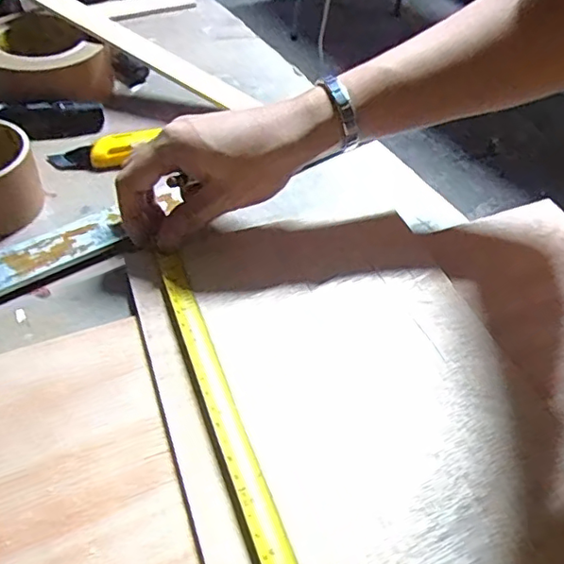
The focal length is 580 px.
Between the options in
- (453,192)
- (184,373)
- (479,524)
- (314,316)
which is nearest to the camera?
(479,524)

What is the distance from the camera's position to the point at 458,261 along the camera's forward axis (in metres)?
0.409

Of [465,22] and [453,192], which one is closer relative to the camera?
[465,22]

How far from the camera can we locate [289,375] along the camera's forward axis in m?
0.343

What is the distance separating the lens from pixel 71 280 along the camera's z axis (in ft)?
1.282

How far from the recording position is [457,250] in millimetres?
417

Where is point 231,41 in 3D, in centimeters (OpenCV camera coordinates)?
(-5.5, -26.6, 63.5)

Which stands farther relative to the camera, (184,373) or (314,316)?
(314,316)

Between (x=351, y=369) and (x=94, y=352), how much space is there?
152 mm

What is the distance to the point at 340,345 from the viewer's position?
35.9cm

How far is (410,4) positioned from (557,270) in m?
2.564

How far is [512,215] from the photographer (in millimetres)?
450

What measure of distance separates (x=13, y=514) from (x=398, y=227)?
29.8 centimetres

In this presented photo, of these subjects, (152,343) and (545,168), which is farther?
(545,168)

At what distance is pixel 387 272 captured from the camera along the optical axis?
1.291 feet

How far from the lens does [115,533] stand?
28.0cm

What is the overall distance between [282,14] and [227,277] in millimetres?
2256

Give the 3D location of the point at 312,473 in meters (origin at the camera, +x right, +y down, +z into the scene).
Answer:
(0.015, 0.097, 0.299)

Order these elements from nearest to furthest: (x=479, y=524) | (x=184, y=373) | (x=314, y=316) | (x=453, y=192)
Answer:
(x=479, y=524) < (x=184, y=373) < (x=314, y=316) < (x=453, y=192)

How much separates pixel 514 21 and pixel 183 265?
0.862ft

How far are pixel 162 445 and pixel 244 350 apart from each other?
2.81 inches

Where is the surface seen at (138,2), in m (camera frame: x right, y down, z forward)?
(-0.171, -0.332, 0.685)

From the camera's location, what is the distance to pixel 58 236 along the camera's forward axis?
407mm
